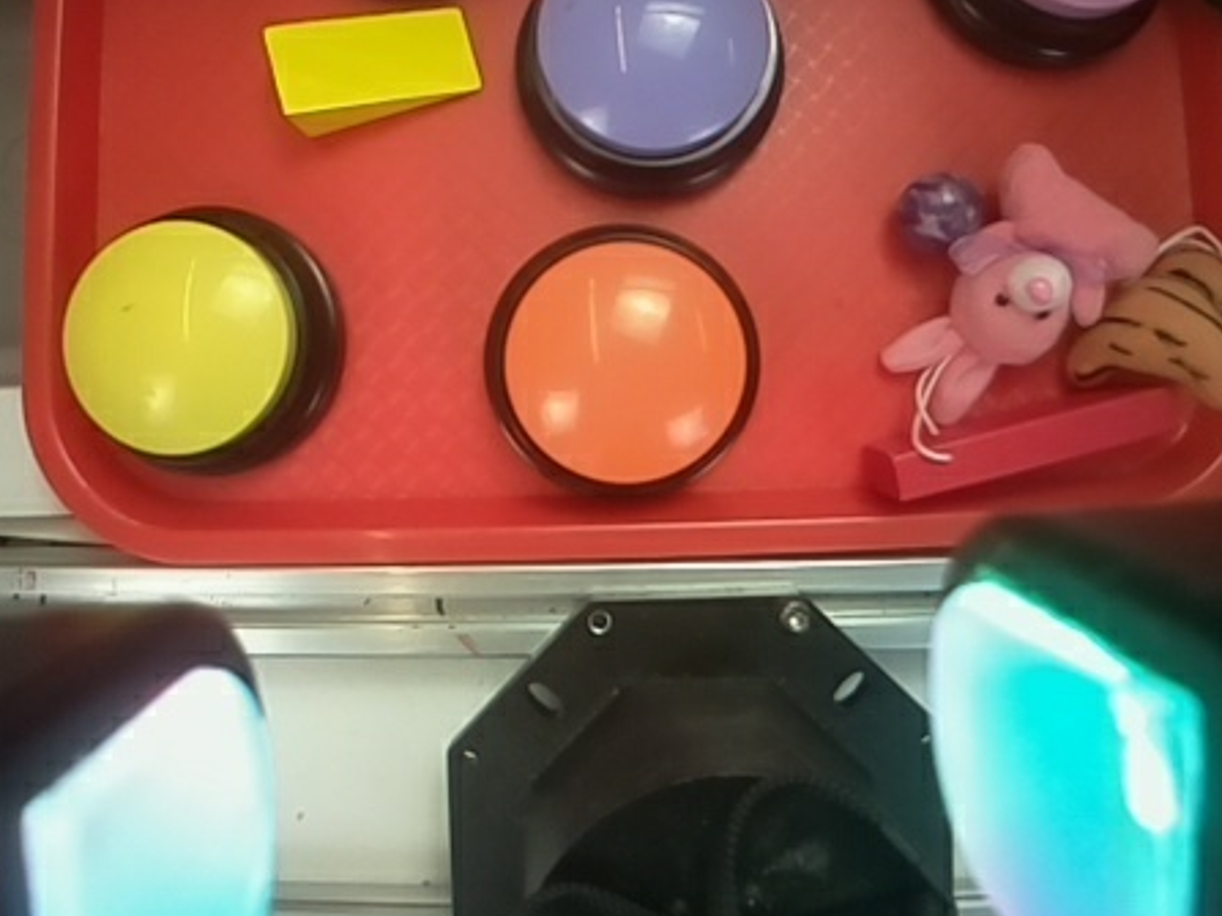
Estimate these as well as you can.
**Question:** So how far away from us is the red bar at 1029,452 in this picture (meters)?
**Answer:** 0.278 meters

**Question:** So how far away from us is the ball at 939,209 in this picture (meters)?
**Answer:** 0.275 meters

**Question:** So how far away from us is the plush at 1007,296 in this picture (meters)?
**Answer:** 0.274 meters

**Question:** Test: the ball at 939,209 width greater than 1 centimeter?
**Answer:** yes

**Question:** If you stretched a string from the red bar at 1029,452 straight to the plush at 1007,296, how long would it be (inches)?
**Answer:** 1.9 inches

